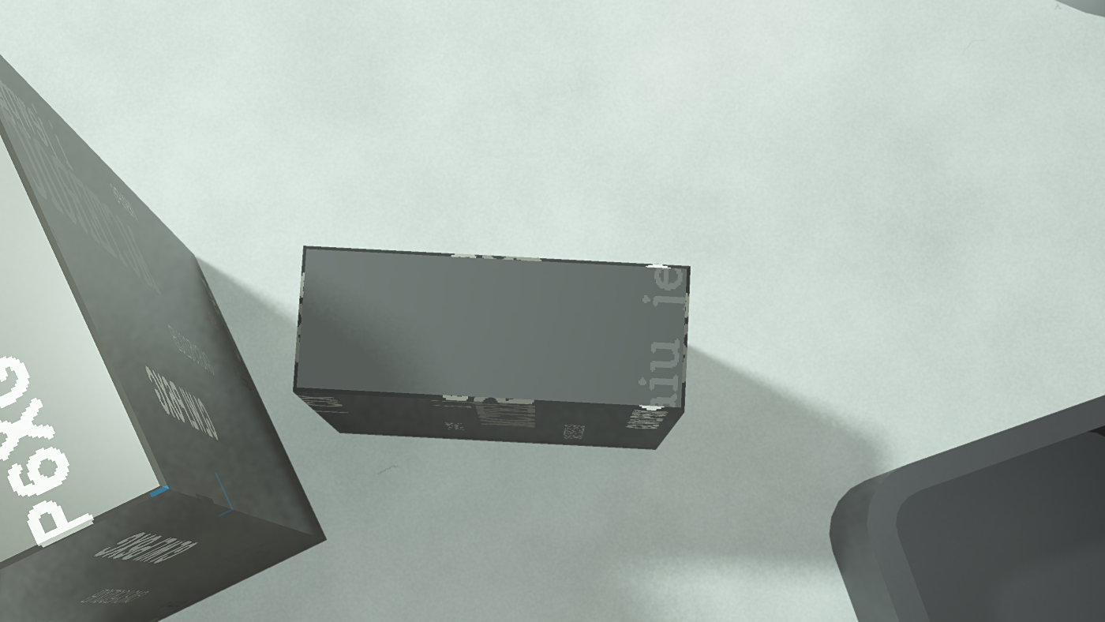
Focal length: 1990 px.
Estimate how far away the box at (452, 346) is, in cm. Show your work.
Actual span ≈ 7.5 cm
Edges: (297, 338), (686, 358)
Span in pixels = √((686 - 297)² + (358 - 338)²) = 390 px
Depth = focal length × actual span / span in pixels = 1990 × 7.5 / 390 = 38.3 cm
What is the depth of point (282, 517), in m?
0.39
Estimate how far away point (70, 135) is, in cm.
34.3
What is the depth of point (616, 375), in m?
0.38
